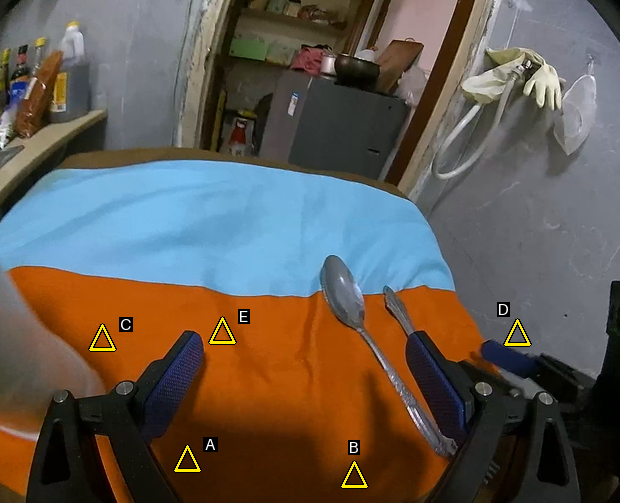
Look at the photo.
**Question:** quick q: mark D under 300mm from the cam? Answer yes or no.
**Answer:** no

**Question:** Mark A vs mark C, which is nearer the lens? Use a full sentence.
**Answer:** Depth-wise, of mark A and mark C, the nearer is mark A.

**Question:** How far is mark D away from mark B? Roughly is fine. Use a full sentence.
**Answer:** The vector from mark D to mark B has a length of 697mm.

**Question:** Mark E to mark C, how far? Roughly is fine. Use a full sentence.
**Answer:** Taking depth into account, mark E and mark C are 75mm apart.

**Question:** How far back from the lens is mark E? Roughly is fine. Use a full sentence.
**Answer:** Mark E lies at roughly 141mm from the camera.

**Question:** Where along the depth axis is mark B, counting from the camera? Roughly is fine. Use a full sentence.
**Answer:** By my estimate, mark B is 95mm from the camera.

